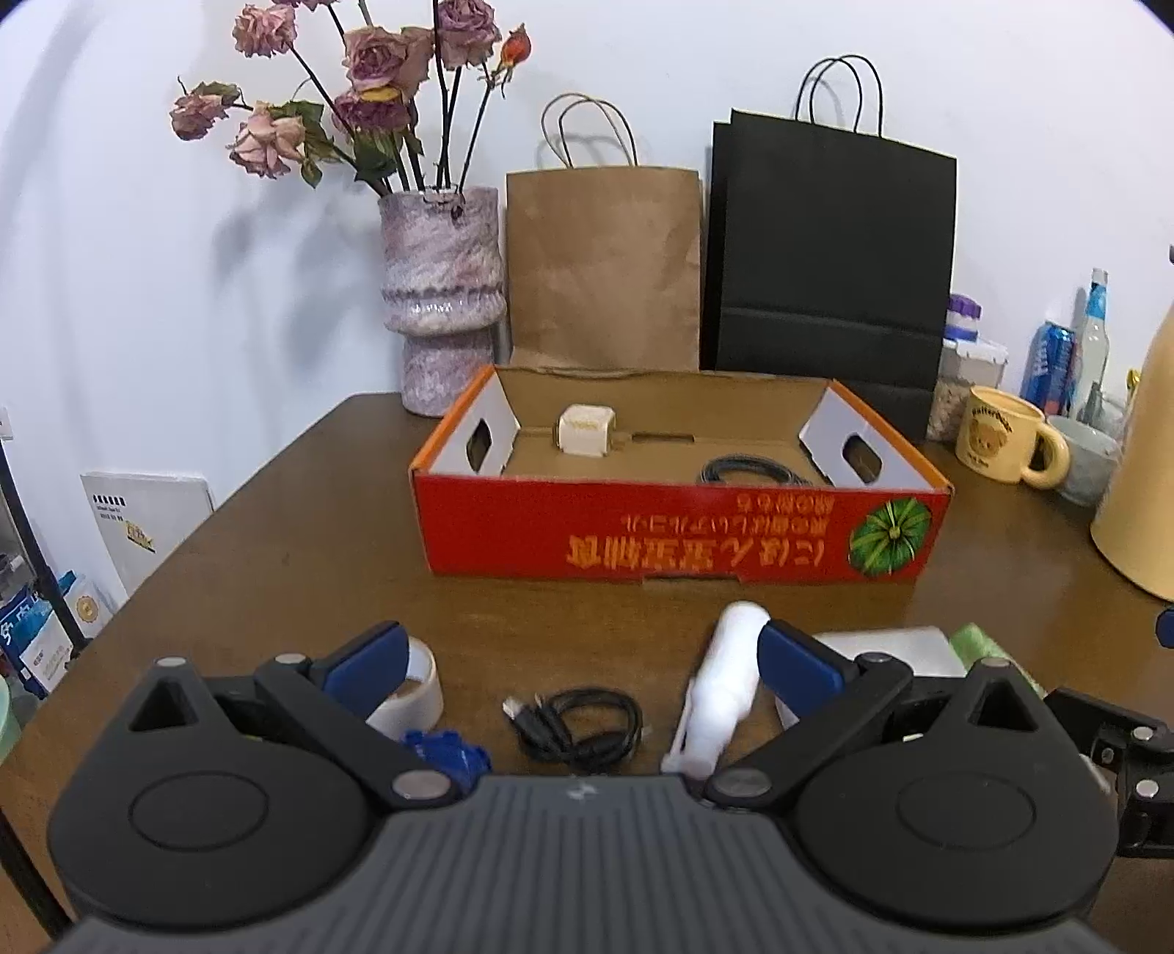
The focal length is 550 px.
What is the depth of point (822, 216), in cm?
44.2
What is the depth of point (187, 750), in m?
0.05
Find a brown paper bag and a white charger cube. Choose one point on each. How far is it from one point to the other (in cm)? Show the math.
Brown paper bag: at (602, 265), depth ≈ 52.6 cm
White charger cube: at (585, 431), depth ≈ 46.9 cm
Offset across the image ≈ 18.0 cm
Depth offset = 52.6 − 46.9 = 5.7 cm
Straight-line distance = √(offset across the image² + depth offset²) = √(18.0² + 5.7²) = 18.9 cm
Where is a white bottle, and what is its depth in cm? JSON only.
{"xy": [723, 690], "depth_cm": 21.8}
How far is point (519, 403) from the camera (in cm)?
50.6
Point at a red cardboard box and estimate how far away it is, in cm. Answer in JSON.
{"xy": [676, 529], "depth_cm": 30.2}
